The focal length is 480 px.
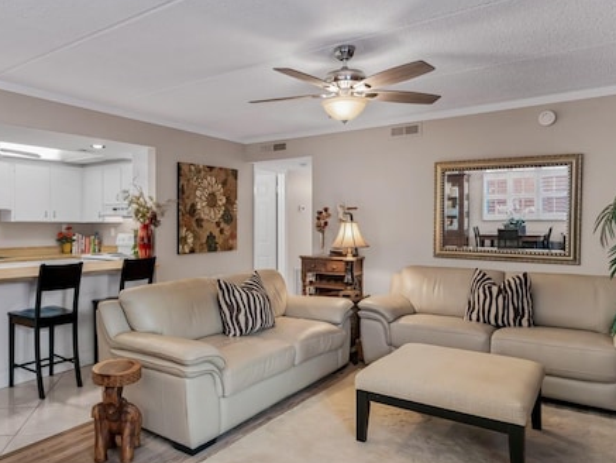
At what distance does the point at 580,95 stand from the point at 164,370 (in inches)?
161

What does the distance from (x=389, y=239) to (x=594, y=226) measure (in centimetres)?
183

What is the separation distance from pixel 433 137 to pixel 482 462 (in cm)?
325

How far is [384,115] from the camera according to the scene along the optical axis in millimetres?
5116

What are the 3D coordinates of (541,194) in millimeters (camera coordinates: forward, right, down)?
(4632, 2088, -334)

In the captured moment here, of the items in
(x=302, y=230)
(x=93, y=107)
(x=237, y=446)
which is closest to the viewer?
(x=237, y=446)

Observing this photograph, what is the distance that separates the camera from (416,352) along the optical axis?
3440 mm

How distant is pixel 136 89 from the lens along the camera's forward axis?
396 cm

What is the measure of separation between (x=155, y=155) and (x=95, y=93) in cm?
112

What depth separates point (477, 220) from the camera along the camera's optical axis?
16.2 feet

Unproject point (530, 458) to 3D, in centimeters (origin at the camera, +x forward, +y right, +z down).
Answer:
(292, 127, 131)

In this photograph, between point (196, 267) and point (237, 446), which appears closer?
point (237, 446)

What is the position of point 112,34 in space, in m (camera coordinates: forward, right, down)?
(2.80, -1.18, -1.19)

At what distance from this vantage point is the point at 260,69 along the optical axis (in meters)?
3.54

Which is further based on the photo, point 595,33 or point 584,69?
point 584,69

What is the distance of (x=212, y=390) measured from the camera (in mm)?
2827

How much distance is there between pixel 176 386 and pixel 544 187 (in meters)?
3.68

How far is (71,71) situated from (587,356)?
426 cm

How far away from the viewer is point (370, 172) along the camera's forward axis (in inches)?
217

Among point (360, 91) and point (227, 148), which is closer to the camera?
point (360, 91)

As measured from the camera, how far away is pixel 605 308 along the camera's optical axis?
4.12 meters

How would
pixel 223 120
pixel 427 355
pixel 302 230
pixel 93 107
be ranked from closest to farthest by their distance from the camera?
pixel 427 355 < pixel 93 107 < pixel 223 120 < pixel 302 230

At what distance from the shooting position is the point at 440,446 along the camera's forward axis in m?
3.00
